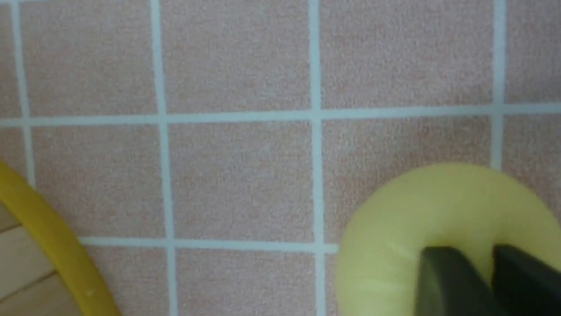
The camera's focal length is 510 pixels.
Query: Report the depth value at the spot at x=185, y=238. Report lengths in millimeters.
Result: About 165 millimeters.
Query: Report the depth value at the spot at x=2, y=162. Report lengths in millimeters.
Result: About 173 millimeters.
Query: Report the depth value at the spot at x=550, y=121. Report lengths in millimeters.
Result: About 138 millimeters.
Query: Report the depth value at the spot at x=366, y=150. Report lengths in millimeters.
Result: About 149 millimeters.
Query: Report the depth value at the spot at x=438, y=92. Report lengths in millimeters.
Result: About 143 millimeters.
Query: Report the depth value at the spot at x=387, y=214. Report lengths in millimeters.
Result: About 115 millimeters.
